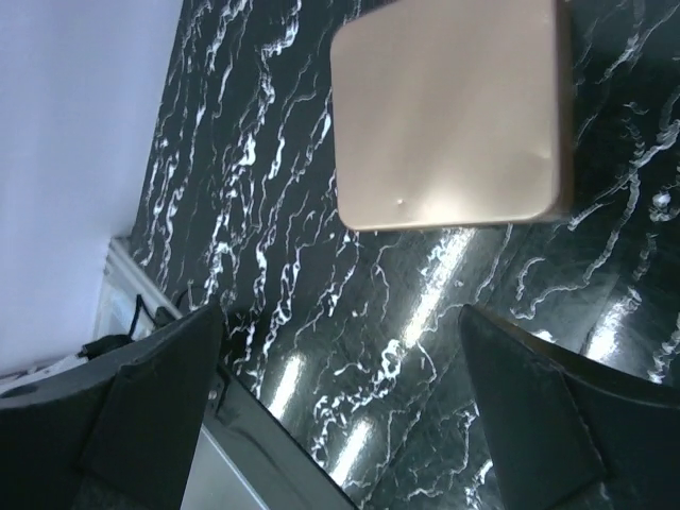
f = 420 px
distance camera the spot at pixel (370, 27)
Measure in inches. 13 in.
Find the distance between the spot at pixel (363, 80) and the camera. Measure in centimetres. Approximately 35 cm.
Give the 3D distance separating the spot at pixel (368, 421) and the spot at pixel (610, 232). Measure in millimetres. roughly 301 mm
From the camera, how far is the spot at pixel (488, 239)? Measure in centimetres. 36 cm or so.
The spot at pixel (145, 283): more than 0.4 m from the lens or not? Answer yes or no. Yes.
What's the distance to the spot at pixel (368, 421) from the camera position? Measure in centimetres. 46 cm or so.
